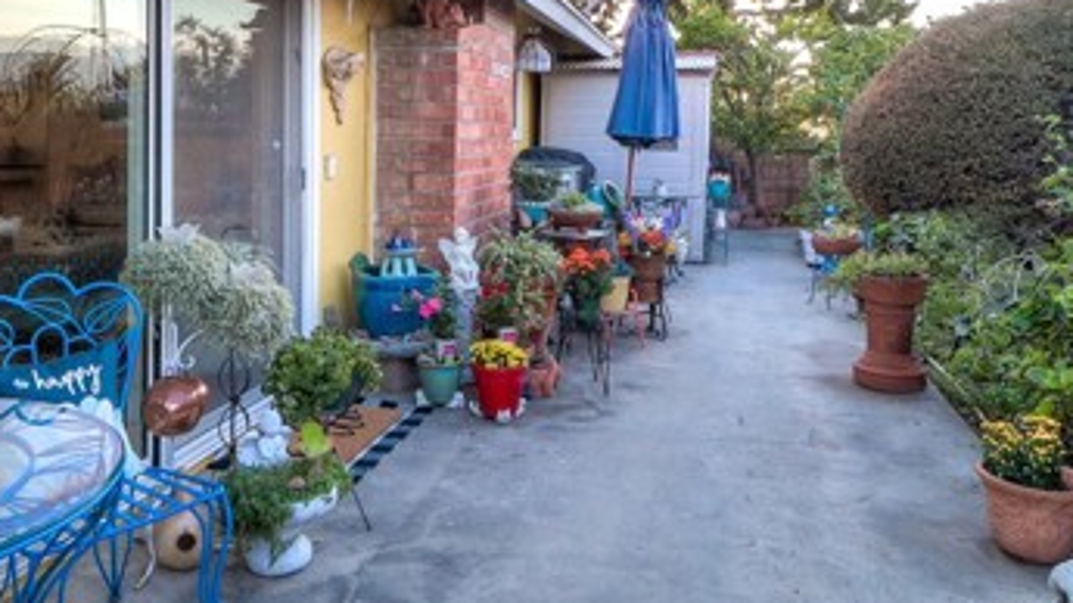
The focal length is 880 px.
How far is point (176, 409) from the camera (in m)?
2.885
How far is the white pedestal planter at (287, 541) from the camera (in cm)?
290.4
